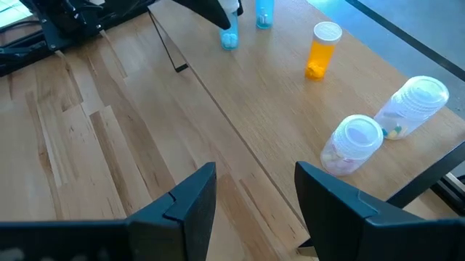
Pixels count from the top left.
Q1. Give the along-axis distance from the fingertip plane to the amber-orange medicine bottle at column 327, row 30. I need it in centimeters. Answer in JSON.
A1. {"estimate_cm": 14.7}

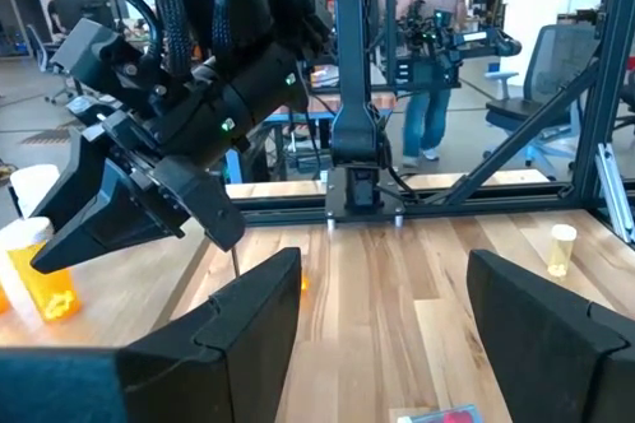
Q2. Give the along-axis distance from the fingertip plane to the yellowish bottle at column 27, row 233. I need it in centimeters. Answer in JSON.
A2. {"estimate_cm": 12.4}

